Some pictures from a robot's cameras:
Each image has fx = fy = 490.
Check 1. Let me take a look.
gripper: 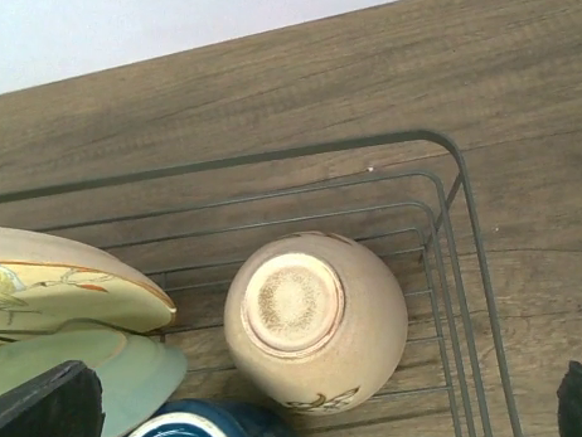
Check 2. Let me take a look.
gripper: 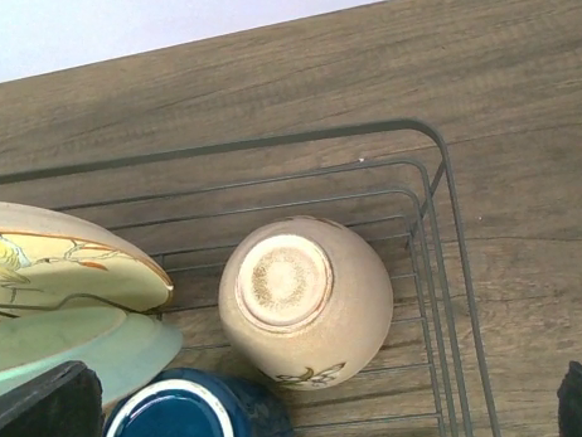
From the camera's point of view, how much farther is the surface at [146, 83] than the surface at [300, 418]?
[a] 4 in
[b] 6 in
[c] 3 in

b

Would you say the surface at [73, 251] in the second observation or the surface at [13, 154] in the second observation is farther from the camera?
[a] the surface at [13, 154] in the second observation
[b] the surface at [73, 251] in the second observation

a

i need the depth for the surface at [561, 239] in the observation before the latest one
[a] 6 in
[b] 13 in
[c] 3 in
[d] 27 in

b

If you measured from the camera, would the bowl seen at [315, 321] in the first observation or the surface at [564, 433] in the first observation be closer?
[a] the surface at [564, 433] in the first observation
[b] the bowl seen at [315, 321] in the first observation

a

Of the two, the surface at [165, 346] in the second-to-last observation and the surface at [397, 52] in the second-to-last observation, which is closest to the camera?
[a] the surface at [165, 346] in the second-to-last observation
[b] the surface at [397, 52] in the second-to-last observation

a

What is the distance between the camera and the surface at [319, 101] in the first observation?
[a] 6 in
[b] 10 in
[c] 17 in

c

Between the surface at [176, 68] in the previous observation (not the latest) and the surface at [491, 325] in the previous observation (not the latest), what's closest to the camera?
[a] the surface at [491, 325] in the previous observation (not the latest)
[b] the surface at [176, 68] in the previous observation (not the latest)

a

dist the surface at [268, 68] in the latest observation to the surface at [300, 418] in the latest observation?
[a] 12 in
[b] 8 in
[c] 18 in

a

